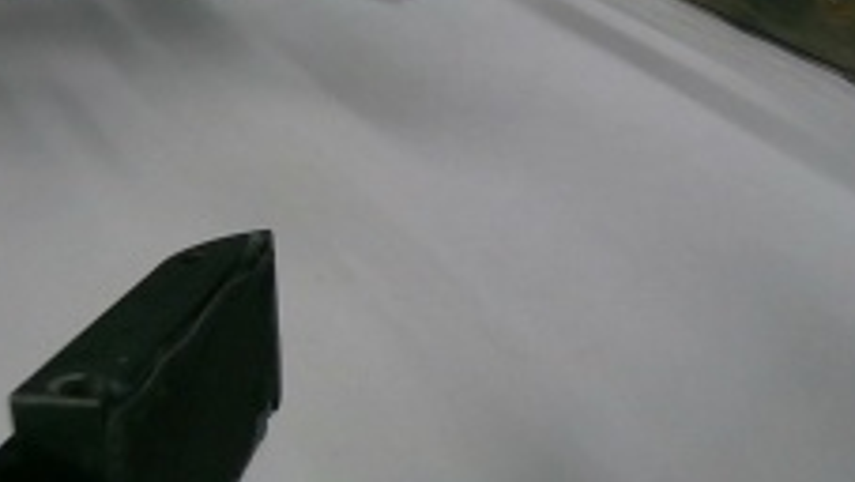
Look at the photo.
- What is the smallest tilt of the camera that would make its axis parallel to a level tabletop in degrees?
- Approx. 49 degrees.
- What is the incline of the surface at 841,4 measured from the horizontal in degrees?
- Approx. 88 degrees.
